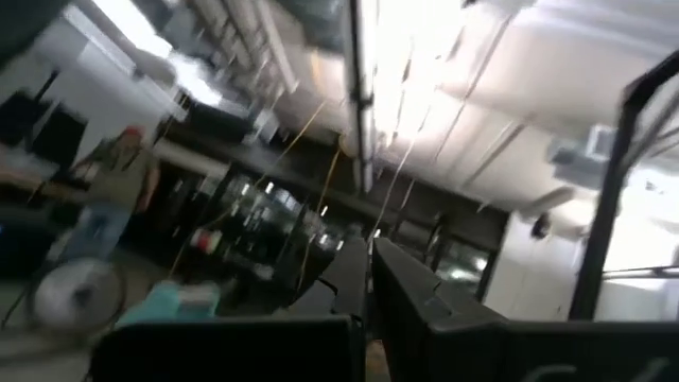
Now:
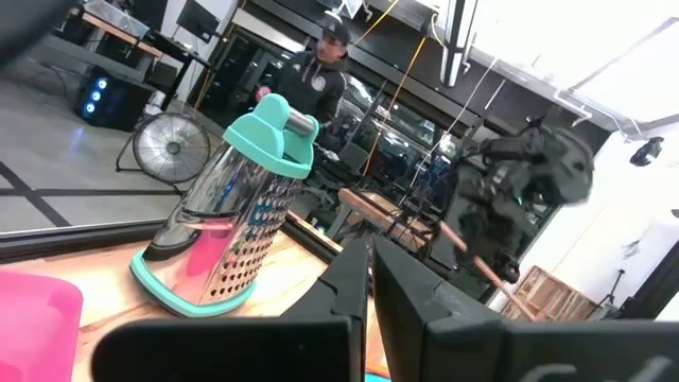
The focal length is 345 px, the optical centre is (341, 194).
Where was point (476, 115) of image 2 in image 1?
[397, 212]
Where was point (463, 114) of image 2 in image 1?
[383, 214]
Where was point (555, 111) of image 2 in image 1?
[460, 202]
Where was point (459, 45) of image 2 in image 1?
[367, 157]
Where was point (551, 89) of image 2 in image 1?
[452, 184]
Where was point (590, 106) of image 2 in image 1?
[486, 194]
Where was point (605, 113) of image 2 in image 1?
[499, 198]
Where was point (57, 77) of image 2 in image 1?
out of view
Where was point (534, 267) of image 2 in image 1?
hidden
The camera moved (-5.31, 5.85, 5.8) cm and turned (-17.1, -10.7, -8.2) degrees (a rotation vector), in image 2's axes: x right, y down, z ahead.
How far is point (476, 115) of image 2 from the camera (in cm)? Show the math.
Match in image 1: (397, 212)
Lens distortion: small
Without the rotation = (397, 212) rotated by (17.1, 10.7, 8.2) degrees = (473, 119)
Shift in y = 119 - 115 = 4 px, too small to triangulate
Depth ≈ 447.4 cm
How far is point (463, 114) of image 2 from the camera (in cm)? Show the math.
Match in image 1: (383, 214)
Lens distortion: small
Without the rotation = (383, 214) rotated by (17.1, 10.7, 8.2) degrees = (457, 119)
Shift in x = 457 - 463 = -6 px, too small to triangulate
Depth ≈ 450.7 cm
